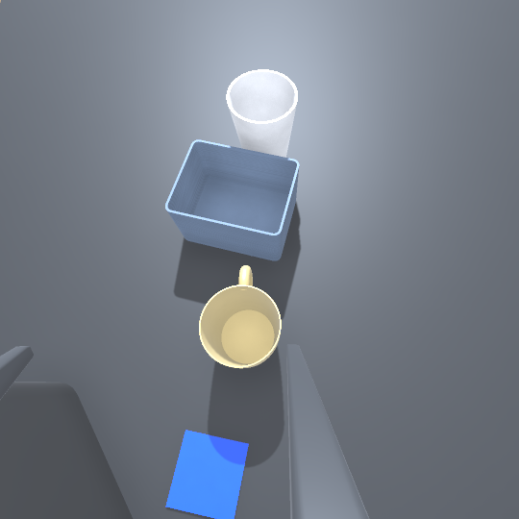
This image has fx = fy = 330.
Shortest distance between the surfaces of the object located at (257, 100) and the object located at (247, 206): 1.2 centimeters
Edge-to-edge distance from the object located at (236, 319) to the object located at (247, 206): 2.8 centimeters
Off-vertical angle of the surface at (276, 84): 7°
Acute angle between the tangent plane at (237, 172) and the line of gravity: 0°
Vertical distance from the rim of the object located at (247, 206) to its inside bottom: 6.8 centimeters
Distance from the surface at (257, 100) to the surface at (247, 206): 12.2 centimeters
